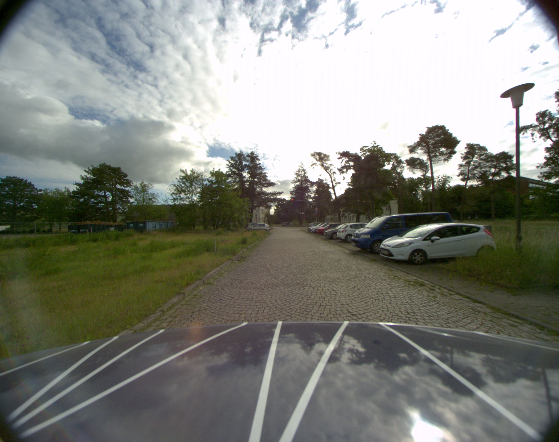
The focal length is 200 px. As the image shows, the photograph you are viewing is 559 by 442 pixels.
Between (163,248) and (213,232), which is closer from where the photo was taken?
(163,248)

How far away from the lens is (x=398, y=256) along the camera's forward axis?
7256mm

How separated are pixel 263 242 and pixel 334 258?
929 cm

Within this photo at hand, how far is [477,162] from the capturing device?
51.4 m

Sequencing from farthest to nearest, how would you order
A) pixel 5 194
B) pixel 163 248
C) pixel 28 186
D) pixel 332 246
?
pixel 28 186, pixel 5 194, pixel 332 246, pixel 163 248

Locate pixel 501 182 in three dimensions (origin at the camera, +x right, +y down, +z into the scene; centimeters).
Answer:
(4886, -893, 4342)

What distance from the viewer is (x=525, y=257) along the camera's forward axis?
5374 mm

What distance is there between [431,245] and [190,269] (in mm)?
8672

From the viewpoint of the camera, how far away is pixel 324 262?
27.2 ft

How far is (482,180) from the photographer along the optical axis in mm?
49453

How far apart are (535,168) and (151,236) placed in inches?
4545

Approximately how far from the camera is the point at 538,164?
6820 centimetres

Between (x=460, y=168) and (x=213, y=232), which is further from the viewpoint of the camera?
(x=460, y=168)

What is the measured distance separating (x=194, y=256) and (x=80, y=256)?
5934mm

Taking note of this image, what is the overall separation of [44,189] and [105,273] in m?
89.9

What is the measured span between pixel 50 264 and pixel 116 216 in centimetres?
5673

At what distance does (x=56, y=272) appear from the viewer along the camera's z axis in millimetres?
6289

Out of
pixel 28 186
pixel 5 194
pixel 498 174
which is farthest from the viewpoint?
pixel 28 186

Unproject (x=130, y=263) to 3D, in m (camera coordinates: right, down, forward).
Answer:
(-5.84, 1.57, 7.63)

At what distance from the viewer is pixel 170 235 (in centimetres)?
2413

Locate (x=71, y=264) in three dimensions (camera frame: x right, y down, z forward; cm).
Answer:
(-849, 166, 798)

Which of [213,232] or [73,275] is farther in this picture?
[213,232]

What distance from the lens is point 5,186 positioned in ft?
180
